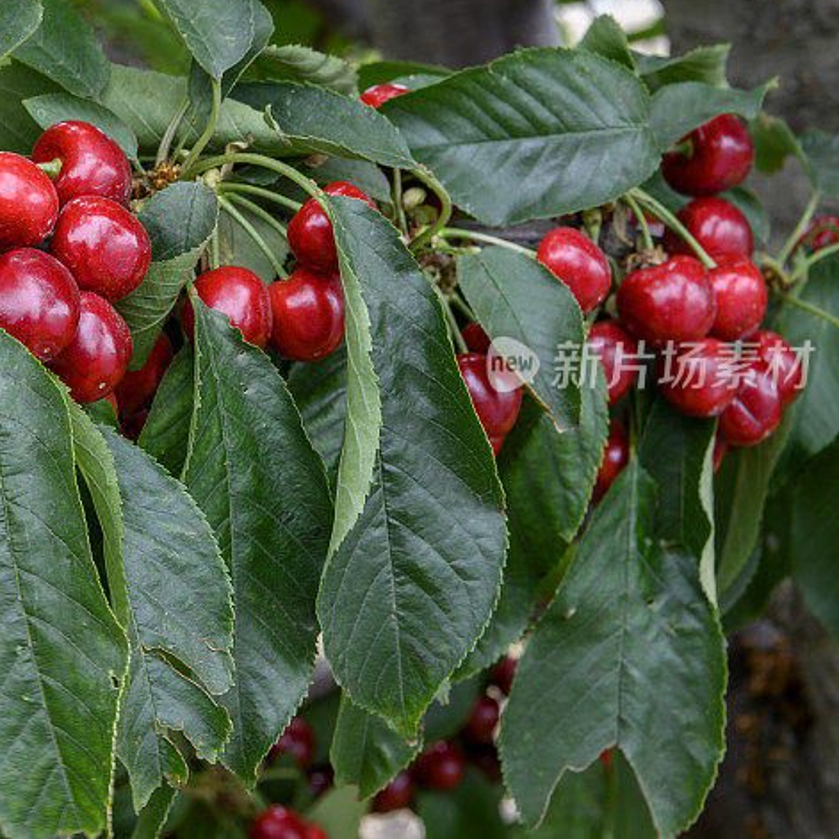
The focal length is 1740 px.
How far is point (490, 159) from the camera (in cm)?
37.2
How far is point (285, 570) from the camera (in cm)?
32.0
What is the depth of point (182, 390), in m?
0.328
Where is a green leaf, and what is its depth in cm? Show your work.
Location: (257, 526)
Edges: (218, 312), (253, 775)
Size in pixels = sqrt((253 - 218)^2 + (775 - 312)^2) = 464 px
Actual size: about 8.5 cm
Distance = focal length * actual size / size in pixels = 1740 * 8.5 / 464 = 31.9 cm
